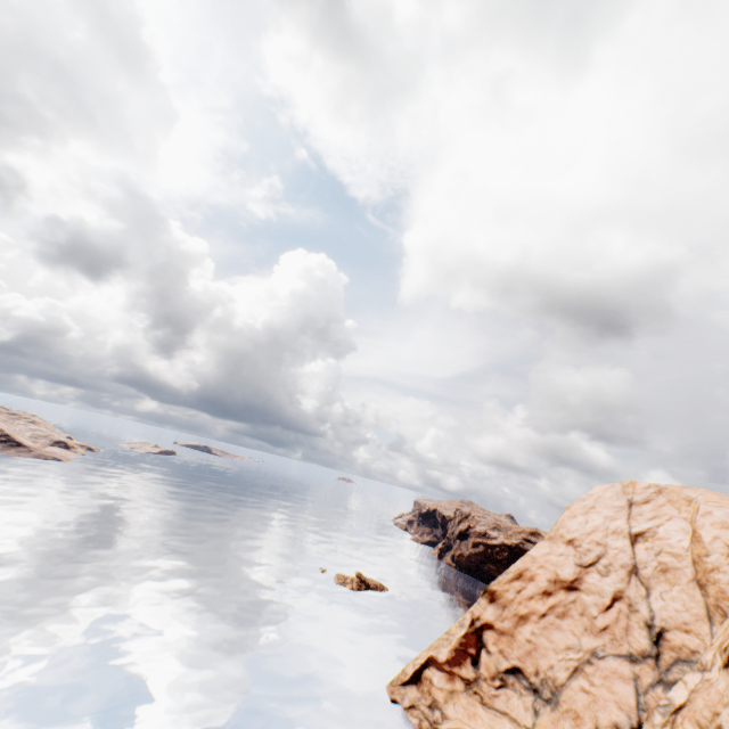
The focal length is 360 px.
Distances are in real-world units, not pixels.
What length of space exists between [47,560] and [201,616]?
920 inches

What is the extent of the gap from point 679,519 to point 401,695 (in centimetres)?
3264

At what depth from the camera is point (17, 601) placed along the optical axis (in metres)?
38.4

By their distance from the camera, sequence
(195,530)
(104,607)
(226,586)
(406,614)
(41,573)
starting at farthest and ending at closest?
(195,530)
(406,614)
(226,586)
(41,573)
(104,607)

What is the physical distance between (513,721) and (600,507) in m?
23.6

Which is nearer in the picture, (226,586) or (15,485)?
(226,586)

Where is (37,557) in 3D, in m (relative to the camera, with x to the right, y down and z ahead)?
(-43.88, 25.87, 48.84)

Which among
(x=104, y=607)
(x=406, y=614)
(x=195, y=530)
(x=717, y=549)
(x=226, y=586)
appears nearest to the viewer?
(x=717, y=549)

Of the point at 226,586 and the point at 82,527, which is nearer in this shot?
the point at 226,586

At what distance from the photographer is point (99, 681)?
30.5 m

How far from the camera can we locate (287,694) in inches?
1358

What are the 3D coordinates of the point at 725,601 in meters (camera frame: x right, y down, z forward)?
(25.99, 17.12, 26.28)

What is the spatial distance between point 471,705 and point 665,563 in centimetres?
2304

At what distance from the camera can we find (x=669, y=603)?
30.3 metres

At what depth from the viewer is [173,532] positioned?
7250 centimetres

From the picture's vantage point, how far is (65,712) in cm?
2683

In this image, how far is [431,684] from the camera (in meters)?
37.0

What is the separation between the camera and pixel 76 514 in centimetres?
6931

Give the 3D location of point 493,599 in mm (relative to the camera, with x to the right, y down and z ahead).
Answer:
(15784, 28716, 44500)

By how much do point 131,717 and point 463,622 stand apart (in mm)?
33495

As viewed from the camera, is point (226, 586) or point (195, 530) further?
point (195, 530)

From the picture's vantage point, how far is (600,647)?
108 feet

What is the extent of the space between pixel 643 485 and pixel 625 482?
7.37ft
